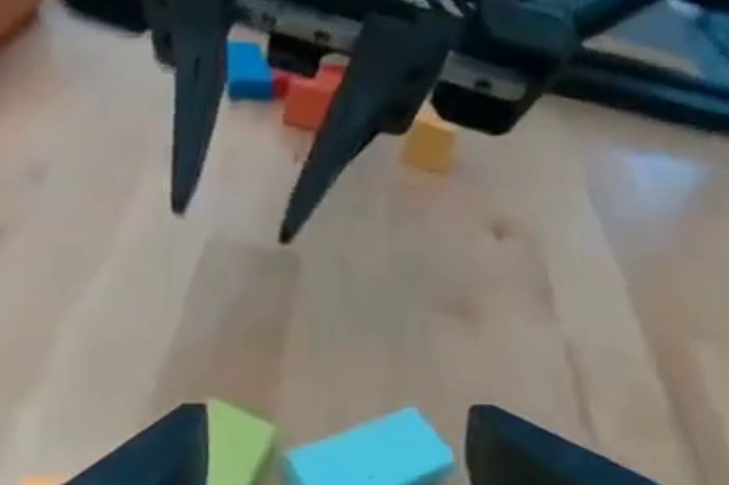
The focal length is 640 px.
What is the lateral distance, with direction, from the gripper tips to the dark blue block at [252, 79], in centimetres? 2.7 centimetres left.
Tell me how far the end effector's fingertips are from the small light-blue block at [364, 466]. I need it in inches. 5.1 inches.
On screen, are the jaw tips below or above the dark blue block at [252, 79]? Below.
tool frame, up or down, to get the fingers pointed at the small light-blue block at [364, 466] Down.
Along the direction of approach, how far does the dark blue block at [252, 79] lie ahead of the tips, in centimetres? 35.9 centimetres.
